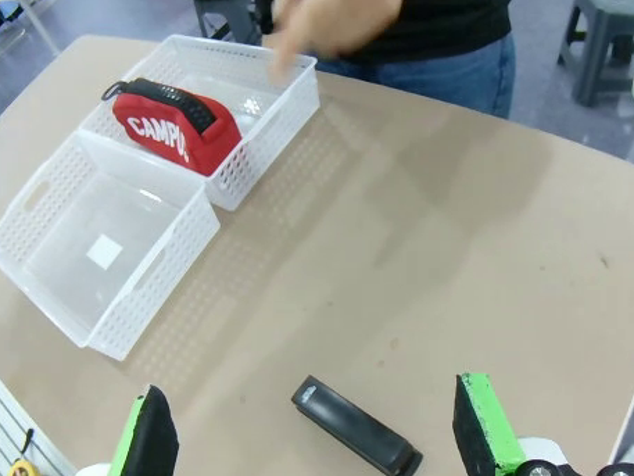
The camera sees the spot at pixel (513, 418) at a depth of 15.1 in.
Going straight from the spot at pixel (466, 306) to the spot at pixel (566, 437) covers 6.1 in.
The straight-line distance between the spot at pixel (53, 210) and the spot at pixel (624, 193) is 28.9 in.
